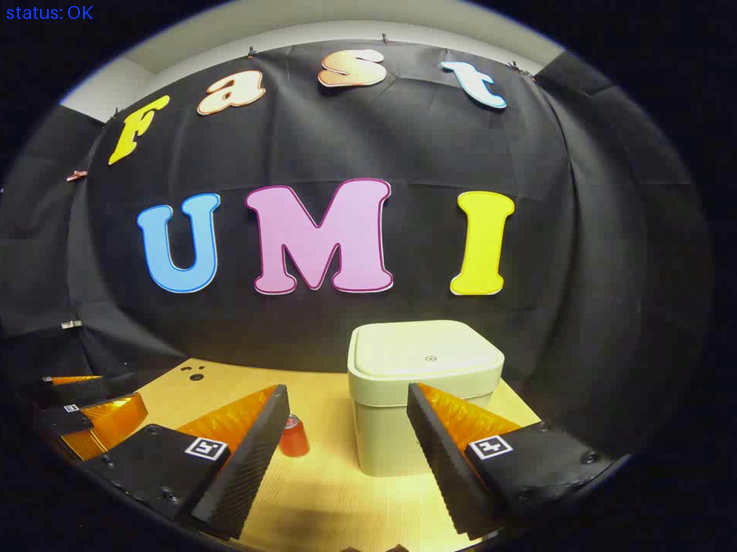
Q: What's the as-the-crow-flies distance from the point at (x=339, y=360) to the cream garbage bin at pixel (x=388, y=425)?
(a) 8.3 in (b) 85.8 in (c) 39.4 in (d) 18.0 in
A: d
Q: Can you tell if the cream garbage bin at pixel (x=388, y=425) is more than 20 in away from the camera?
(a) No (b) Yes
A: a
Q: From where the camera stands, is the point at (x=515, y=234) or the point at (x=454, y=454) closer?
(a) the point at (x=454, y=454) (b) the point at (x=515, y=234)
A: a
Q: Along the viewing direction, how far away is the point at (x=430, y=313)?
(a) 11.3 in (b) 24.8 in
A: b
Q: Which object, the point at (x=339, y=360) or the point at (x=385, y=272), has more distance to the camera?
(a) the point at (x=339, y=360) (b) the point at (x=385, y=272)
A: a
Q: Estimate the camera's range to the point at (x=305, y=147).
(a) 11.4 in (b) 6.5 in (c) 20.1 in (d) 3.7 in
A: c
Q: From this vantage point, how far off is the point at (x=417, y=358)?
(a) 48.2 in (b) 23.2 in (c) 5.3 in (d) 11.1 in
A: d
